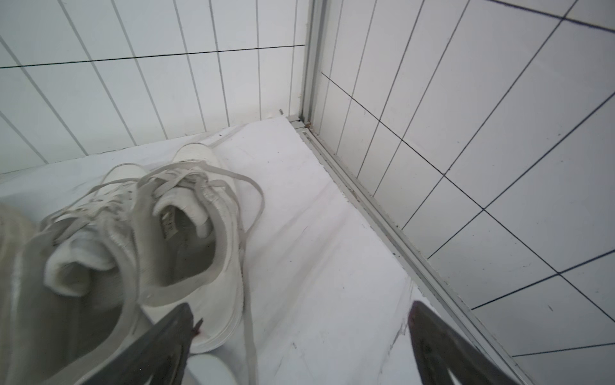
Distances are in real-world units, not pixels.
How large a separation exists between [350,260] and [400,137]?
0.626 ft

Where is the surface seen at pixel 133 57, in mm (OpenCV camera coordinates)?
(-264, -199, 342)

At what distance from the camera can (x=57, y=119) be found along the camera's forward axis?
34.3 centimetres

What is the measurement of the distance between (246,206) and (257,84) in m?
0.257

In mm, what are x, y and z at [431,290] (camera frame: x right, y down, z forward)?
(195, 134, 317)

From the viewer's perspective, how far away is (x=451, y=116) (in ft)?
0.876

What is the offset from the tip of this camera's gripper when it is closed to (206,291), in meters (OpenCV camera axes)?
(-0.070, 0.019, 0.067)

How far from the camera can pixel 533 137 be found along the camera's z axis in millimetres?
210

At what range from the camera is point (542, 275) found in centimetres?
23.0

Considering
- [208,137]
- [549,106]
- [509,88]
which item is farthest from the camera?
[208,137]

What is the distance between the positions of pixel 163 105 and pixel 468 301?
23.15 inches

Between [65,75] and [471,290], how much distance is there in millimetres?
659

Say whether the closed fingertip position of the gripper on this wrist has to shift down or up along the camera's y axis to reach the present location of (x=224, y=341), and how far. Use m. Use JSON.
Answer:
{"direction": "down", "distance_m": 0.091}

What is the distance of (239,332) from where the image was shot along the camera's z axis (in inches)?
9.44

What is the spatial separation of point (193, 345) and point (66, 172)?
0.369 meters

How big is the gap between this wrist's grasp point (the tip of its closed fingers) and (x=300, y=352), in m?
0.179

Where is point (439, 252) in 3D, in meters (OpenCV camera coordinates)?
(0.215, 0.085, 0.330)

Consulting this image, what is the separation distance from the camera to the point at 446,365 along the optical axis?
7.1cm

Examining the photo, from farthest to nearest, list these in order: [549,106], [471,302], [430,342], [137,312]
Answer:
[471,302]
[549,106]
[137,312]
[430,342]

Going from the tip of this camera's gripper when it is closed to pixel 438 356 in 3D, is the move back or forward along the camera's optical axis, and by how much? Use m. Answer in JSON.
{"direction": "back", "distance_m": 0.020}

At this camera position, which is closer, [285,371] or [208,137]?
[285,371]

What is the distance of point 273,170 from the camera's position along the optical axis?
1.355ft

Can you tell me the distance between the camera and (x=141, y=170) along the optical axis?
37.7cm

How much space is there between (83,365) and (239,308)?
0.127 m

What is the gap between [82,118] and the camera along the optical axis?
14.13 inches

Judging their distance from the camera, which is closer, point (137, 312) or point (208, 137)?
point (137, 312)

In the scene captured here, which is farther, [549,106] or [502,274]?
[502,274]
